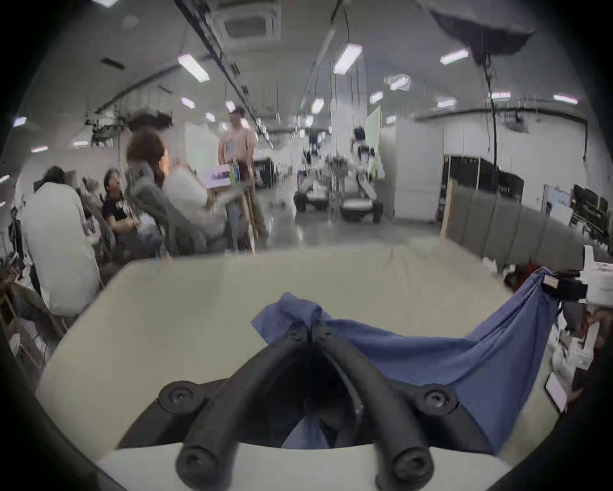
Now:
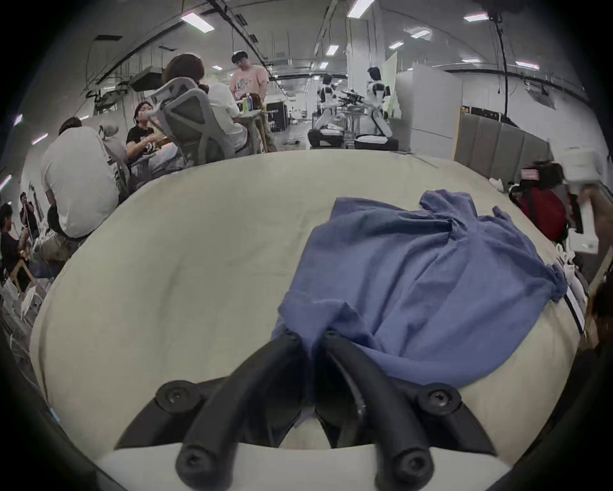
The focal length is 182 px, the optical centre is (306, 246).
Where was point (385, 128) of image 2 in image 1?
[370, 191]
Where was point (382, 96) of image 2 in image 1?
[366, 158]
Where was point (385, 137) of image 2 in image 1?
[370, 201]
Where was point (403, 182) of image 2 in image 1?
[399, 315]
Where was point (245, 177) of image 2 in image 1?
[231, 307]
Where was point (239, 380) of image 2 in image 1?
on the gripper
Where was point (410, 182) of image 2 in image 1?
[405, 311]
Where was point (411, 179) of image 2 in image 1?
[406, 304]
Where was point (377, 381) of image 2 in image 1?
on the gripper
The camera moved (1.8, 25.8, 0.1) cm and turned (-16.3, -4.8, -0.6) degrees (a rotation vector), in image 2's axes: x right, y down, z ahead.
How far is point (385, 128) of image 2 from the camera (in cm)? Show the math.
Same point in image 1: (370, 191)
Lens distortion: too large to triangulate
Estimated depth ≈ 240.4 cm
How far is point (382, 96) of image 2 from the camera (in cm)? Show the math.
Same point in image 1: (366, 158)
Lens distortion: too large to triangulate
Estimated depth ≈ 195.5 cm
